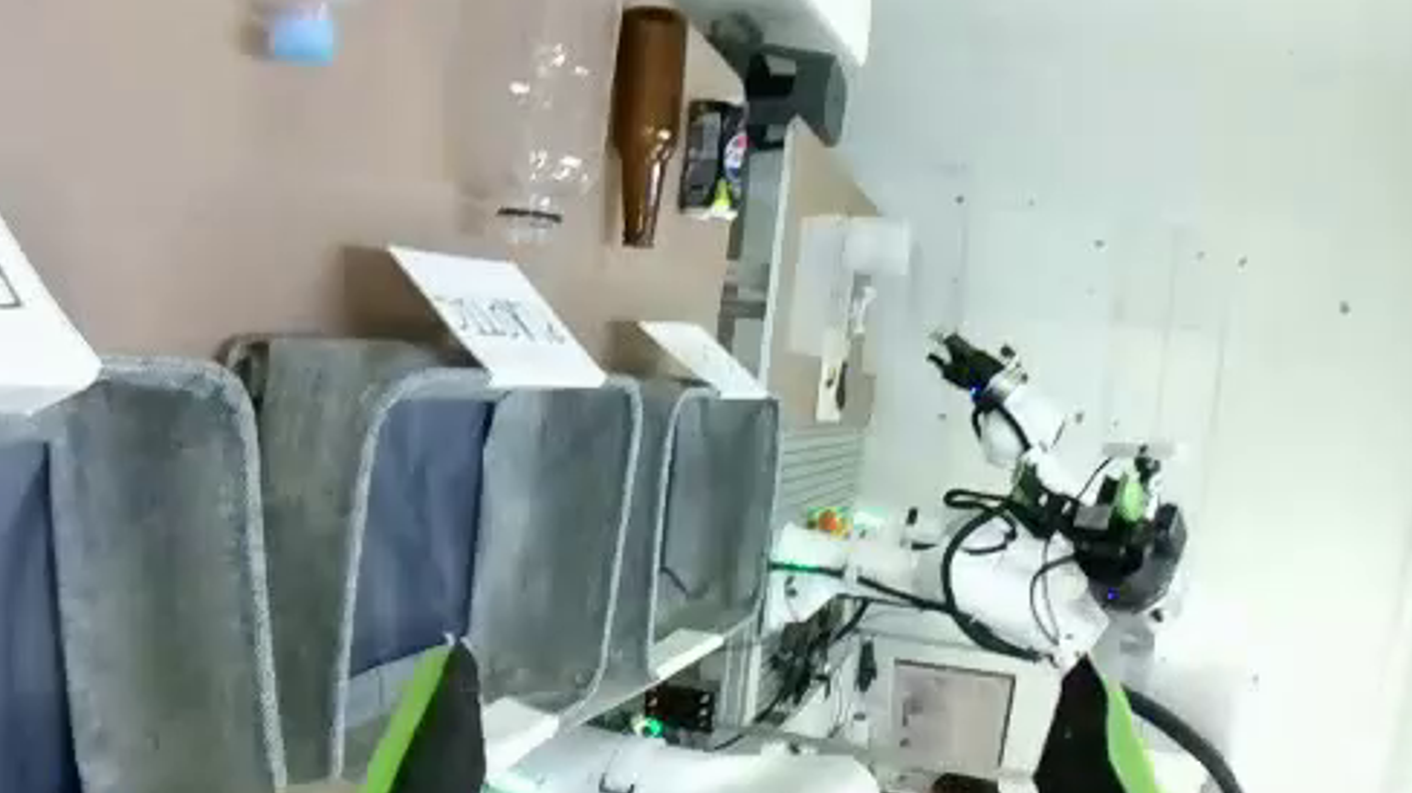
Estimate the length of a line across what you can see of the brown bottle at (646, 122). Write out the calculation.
Real span ~ 19.7 cm
Edge pixels: (638, 247), (654, 7)
Apparent span = sqrt((654 - 638)**2 + (247 - 7)**2) = 241 px
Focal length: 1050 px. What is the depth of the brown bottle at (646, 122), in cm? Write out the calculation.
Distance from the camera = focal length * real span / apparent span = 1050 * 19.7 / 241 = 85.8 cm
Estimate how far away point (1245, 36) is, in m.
2.878
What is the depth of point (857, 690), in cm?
283.5
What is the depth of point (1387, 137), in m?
2.868
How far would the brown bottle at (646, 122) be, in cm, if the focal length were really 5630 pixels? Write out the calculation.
Distance from the camera = focal length * real span / apparent span = 5630 * 19.7 / 241 = 460.2 cm
